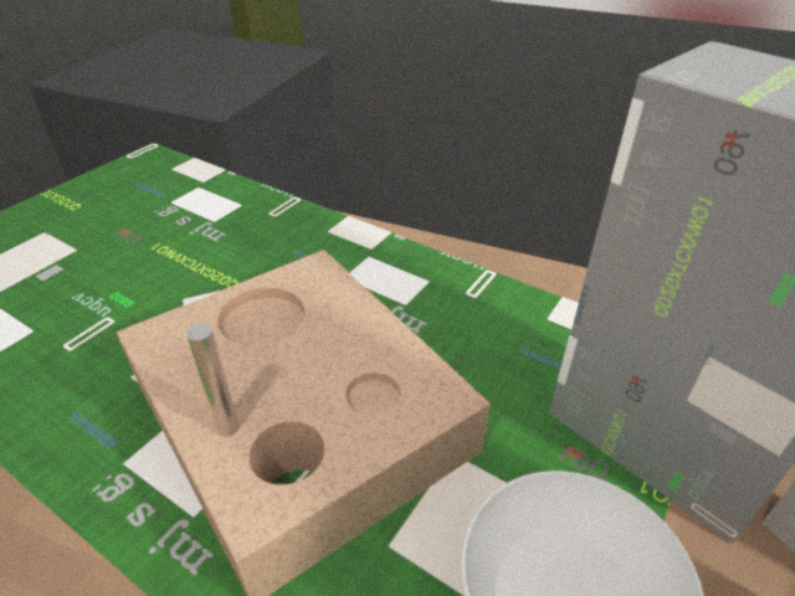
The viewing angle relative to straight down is 50 degrees.
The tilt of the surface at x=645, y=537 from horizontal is 60 degrees.
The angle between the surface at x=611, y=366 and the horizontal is 90 degrees.
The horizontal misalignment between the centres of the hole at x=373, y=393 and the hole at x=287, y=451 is 1.9 in.
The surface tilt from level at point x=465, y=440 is 90 degrees.
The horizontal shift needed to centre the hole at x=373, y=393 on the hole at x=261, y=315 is 3.3 in.
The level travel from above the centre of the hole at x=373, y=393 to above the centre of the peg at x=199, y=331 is 2.6 in.
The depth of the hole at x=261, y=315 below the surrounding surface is 0.3 in.
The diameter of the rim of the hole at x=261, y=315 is 1.8 in.
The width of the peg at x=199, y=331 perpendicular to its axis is 0.4 in.
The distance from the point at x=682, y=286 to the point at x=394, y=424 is 5.1 in.
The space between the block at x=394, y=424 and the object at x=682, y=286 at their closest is 1.8 in.
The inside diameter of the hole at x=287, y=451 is 1.3 in.
